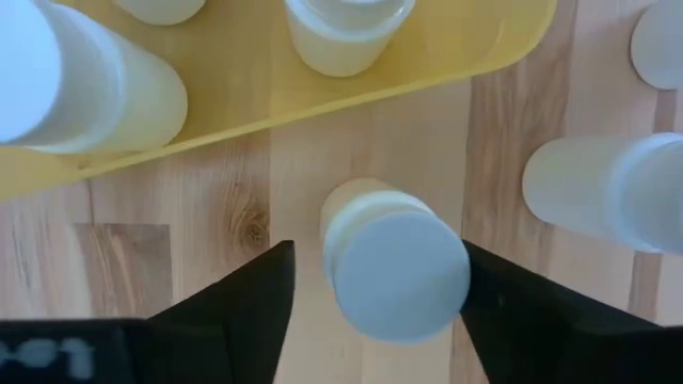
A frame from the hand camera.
What distance is the upright pill bottle from the camera at?
Answer: Depth: 8.6 centimeters.
